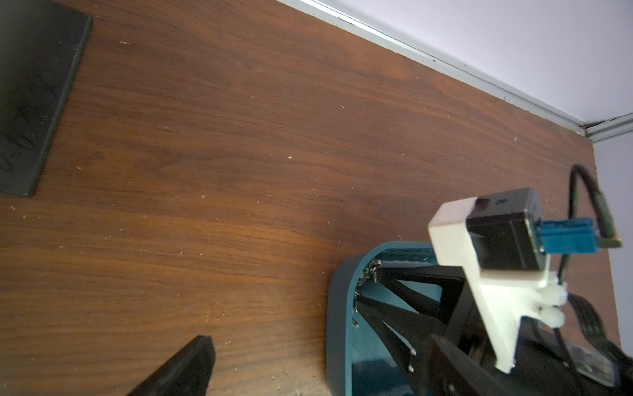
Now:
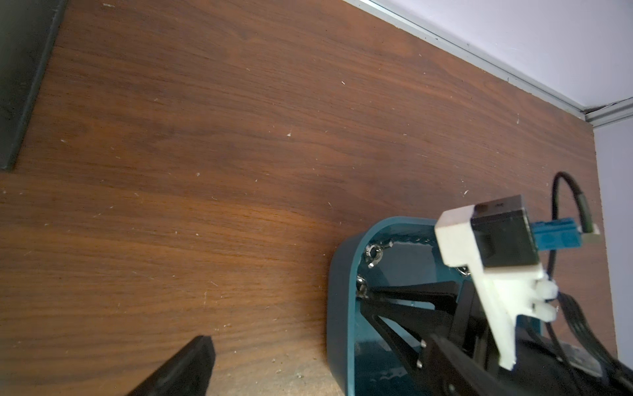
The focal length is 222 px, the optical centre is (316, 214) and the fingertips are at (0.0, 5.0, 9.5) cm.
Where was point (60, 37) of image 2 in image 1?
[79, 73]
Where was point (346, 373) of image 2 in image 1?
[343, 388]
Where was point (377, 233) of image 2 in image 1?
[377, 254]
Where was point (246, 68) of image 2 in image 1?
[250, 96]
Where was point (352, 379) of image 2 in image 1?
[350, 391]
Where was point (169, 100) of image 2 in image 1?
[178, 127]
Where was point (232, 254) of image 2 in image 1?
[234, 273]
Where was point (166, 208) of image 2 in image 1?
[173, 230]
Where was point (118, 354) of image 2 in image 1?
[124, 372]
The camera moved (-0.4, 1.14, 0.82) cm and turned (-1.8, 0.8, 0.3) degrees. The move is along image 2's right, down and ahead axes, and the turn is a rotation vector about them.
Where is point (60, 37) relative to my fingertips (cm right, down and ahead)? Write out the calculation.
In image 1: (79, 73)
Lens distortion: small, but non-square pixels can throw off triangulation
Depth: about 16.6 cm
Right of the camera: about -19.1 cm
Down from the camera: about -12.5 cm
Offset = (right, down, depth) - fingertips = (-19.1, -12.5, 16.6) - (0.0, 5.0, 9.5) = (-19.1, -17.5, 7.1) cm
Would closing now pinch that exact spot? no
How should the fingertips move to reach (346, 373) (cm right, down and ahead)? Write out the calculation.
In image 1: (343, 388)
Lens distortion: small
Without the rotation = (343, 388) rotated by (1.8, -0.8, -0.3) degrees = (340, 377)
Shift in x = 340 - 346 = -6 px, too small to triangulate
Depth: about 15.4 cm
Right of the camera: about 2.0 cm
Down from the camera: about 10.2 cm
Offset = (right, down, depth) - fingertips = (2.0, 10.2, 15.4) - (0.0, 5.0, 9.5) = (2.0, 5.2, 5.9) cm
Would closing now pinch that exact spot? no
